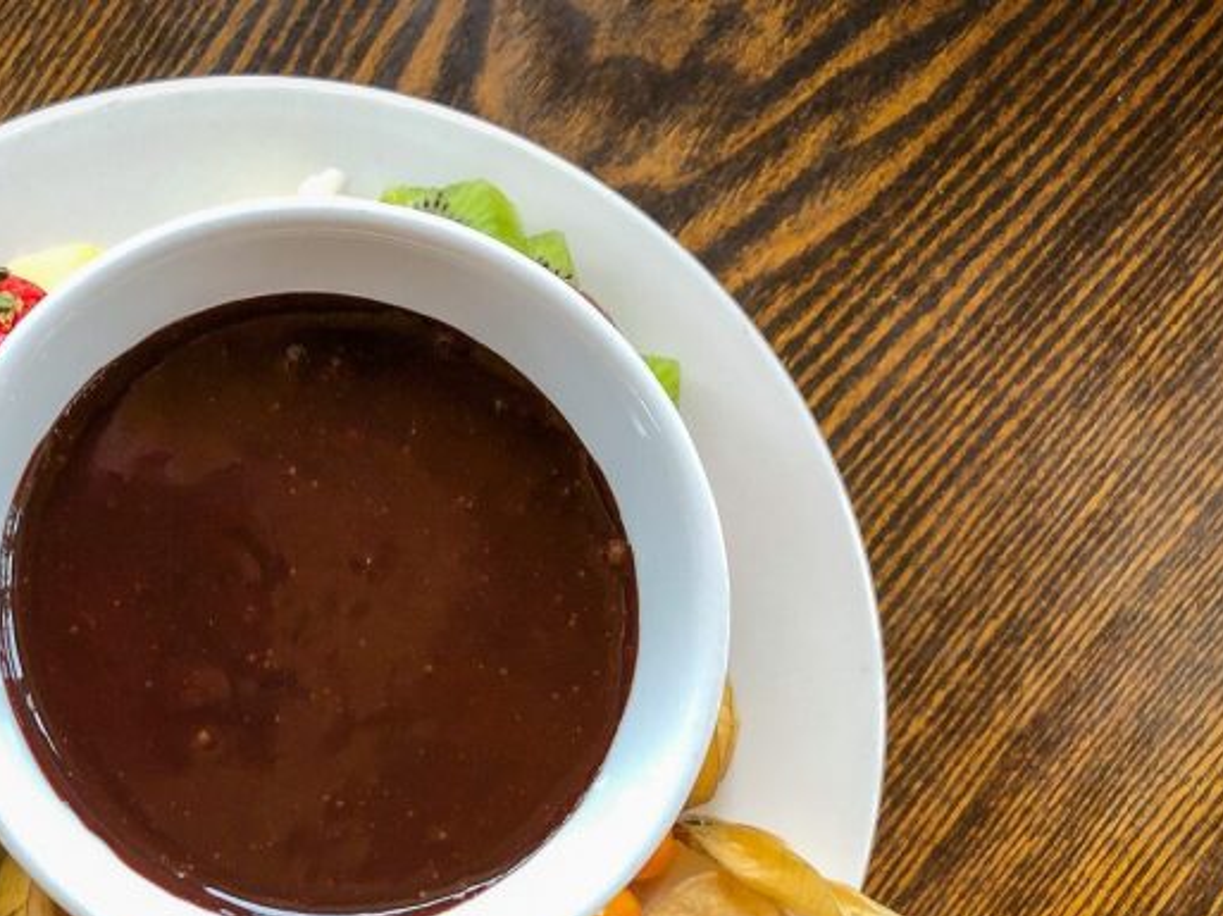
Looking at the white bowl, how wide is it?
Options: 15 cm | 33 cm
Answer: 15 cm
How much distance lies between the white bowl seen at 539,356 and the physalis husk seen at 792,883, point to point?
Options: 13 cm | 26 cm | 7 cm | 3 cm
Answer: 13 cm
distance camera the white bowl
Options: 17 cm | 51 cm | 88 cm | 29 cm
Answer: 51 cm
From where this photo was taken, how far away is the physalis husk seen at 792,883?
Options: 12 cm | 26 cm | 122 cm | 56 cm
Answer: 56 cm
